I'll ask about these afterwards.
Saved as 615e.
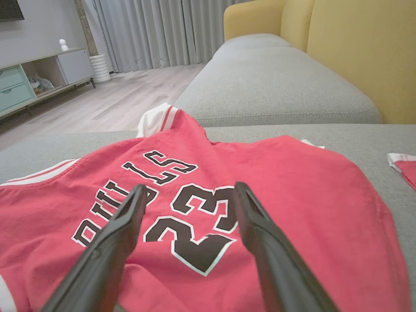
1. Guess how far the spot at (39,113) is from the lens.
82.2 inches
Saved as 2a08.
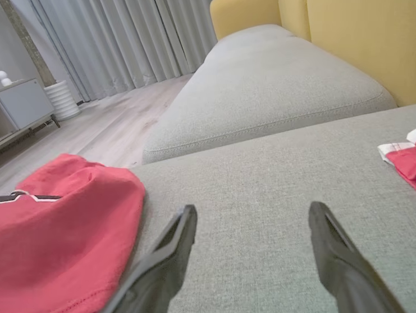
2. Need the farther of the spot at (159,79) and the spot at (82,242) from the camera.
The spot at (159,79)
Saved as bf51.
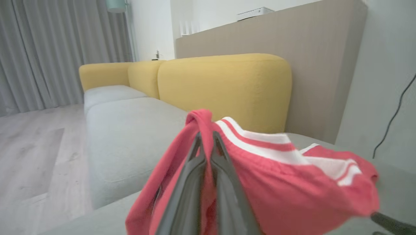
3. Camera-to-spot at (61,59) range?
98.9 inches
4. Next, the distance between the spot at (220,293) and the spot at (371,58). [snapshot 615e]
29.9 inches
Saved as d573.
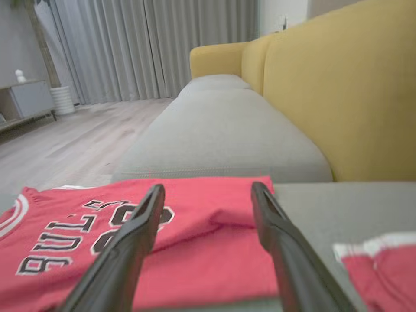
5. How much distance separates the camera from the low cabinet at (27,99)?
87.5 inches
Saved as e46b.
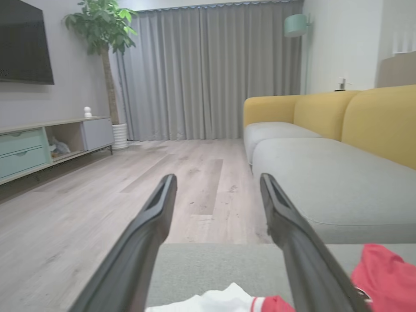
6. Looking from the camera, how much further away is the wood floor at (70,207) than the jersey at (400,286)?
45.5 inches
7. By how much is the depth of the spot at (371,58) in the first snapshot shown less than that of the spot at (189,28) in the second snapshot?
111.7 inches
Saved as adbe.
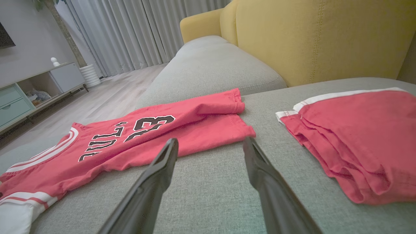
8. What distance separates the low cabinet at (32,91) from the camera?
76.2 inches
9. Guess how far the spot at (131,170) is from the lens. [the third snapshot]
19.3 inches
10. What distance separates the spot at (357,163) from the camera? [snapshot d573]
18.7 inches
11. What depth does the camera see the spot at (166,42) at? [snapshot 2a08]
140.5 inches
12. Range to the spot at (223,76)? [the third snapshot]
30.4 inches
